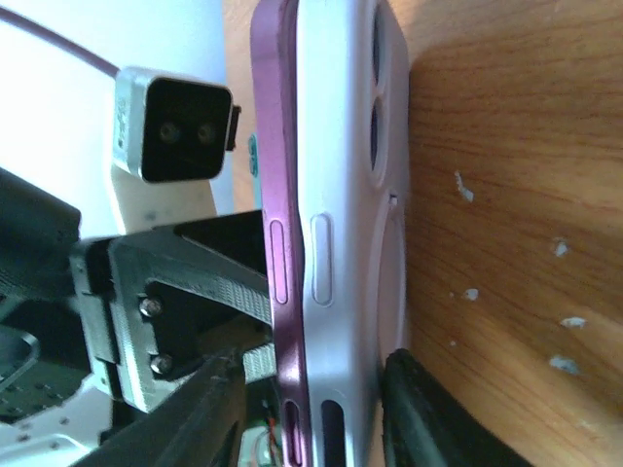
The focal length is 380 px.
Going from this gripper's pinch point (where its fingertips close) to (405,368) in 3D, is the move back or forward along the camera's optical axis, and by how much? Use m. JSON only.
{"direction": "back", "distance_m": 0.023}

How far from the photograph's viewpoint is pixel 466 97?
0.11 metres

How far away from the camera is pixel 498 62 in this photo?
0.10 meters

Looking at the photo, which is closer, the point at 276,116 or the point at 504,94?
the point at 276,116

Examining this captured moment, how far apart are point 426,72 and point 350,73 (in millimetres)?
66

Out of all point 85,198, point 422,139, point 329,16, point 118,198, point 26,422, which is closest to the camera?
point 329,16

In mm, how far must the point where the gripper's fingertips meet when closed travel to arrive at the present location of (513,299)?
54

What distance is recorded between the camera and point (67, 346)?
0.719 feet

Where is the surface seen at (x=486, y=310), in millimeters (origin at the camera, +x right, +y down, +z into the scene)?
(50, 23, 109)

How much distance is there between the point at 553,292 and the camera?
88mm

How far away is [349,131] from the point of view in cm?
6.8

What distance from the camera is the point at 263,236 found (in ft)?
0.62

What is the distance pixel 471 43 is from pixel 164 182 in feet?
0.41

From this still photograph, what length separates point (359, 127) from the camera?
0.226ft

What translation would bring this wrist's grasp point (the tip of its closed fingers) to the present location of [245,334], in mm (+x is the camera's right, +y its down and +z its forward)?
(-31, 14, 77)

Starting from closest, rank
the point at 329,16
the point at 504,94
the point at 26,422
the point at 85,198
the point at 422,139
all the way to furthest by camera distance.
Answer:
the point at 329,16
the point at 504,94
the point at 422,139
the point at 26,422
the point at 85,198

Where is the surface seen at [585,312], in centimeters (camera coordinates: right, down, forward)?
(5.9, 1.8, 8.1)

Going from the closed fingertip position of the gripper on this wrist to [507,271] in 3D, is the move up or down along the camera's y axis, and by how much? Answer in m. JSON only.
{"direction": "up", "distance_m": 0.022}

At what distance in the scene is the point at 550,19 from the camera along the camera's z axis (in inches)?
3.18

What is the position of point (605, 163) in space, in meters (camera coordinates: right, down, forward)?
(0.058, -0.013, 0.074)

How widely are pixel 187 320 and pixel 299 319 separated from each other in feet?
0.26

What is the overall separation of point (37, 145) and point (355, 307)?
601 millimetres

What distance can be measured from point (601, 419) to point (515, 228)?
0.148 feet

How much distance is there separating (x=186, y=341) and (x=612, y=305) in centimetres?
12.9

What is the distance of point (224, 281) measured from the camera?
0.12m

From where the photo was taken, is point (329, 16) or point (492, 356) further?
point (492, 356)

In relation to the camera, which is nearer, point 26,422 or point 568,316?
point 568,316
